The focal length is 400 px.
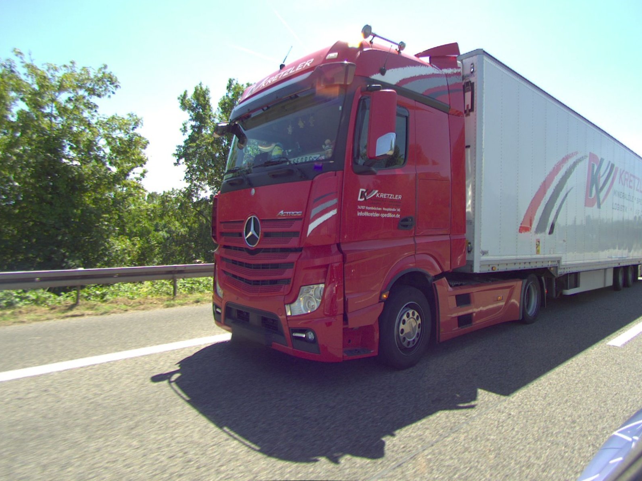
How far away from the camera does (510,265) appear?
6.24 m

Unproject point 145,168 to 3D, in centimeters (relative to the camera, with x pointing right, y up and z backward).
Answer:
(-824, 327, -1843)

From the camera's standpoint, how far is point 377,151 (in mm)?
4248

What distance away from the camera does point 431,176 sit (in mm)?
4855

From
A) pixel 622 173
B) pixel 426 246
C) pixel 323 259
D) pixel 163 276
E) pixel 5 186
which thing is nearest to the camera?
pixel 323 259

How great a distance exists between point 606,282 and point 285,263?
29.0ft

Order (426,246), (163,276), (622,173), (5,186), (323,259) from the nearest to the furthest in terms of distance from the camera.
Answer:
(323,259) → (426,246) → (163,276) → (622,173) → (5,186)

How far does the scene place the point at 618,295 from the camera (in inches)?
411

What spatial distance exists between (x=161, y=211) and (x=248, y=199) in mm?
15906

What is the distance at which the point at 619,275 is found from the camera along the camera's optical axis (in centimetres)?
1174

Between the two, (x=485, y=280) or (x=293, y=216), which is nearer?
(x=293, y=216)

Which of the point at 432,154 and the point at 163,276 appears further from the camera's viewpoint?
the point at 163,276

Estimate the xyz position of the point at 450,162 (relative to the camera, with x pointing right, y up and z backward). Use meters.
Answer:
(1.64, 0.96, -5.12)

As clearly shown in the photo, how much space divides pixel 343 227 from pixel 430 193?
1330 mm

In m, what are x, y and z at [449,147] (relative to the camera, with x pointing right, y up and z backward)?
(1.64, 1.14, -5.15)

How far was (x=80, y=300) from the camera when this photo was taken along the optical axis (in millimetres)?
9336

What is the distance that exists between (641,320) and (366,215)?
20.7 feet

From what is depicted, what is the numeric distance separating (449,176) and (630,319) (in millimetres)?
5012

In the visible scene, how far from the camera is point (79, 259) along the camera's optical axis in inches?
437

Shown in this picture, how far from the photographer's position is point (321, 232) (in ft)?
14.6

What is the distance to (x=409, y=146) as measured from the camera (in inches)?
163

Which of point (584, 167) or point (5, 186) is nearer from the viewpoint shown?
point (584, 167)

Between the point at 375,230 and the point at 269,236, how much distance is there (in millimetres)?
1652
